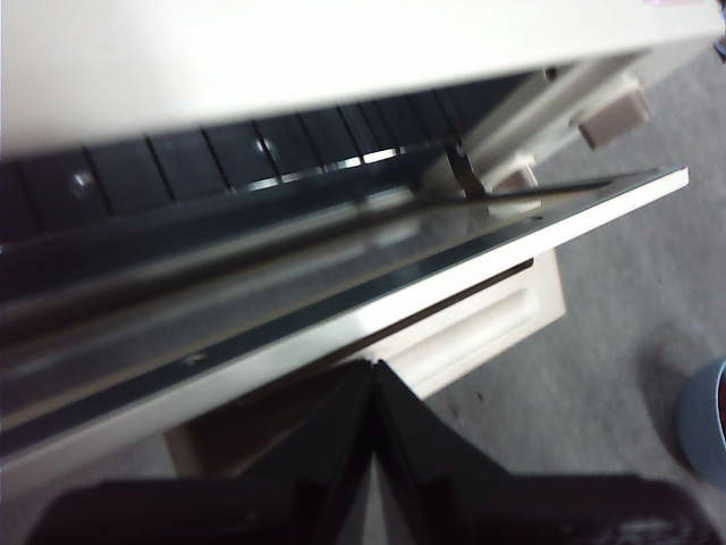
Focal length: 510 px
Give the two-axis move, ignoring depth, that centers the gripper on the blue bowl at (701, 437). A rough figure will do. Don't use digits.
right twenty-five centimetres, down nineteen centimetres
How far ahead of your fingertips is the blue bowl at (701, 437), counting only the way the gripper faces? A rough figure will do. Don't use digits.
twenty-two centimetres
